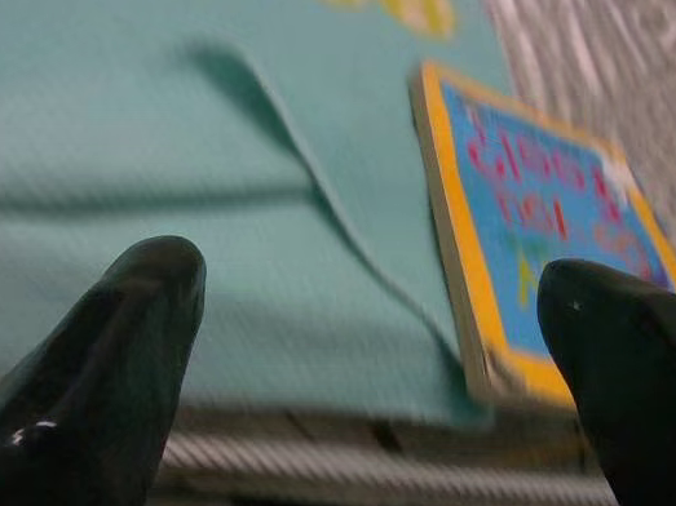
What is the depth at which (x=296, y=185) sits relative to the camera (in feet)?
0.626

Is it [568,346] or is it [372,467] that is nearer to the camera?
[568,346]

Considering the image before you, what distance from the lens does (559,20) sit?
42.8 centimetres

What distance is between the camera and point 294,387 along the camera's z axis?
0.560 ft

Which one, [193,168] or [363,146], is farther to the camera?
[363,146]

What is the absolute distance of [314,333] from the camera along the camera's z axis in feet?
0.558

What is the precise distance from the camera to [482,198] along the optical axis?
0.758 feet

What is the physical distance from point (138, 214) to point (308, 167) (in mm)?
64

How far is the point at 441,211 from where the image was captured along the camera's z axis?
0.214m

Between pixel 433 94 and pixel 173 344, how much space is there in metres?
0.216

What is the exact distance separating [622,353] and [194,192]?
5.26 inches

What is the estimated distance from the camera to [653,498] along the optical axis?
7.0 cm

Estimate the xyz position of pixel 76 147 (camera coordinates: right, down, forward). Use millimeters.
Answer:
(-80, -32, 160)

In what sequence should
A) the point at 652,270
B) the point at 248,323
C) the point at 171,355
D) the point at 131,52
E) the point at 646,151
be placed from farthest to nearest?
the point at 646,151
the point at 652,270
the point at 131,52
the point at 248,323
the point at 171,355

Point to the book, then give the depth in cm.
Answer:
(556, 227), 24.7 cm

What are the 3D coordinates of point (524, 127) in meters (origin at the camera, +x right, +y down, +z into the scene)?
(0.104, -0.071, 0.292)

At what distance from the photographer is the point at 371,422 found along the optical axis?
0.621 ft
